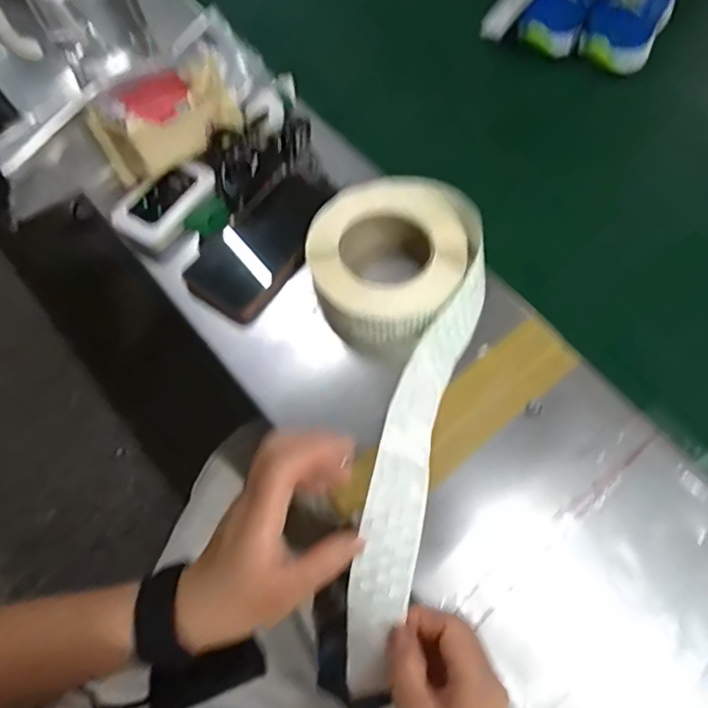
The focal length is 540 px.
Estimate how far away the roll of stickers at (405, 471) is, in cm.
41.8
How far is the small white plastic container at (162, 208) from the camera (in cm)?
51.5
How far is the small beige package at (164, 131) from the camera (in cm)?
51.4
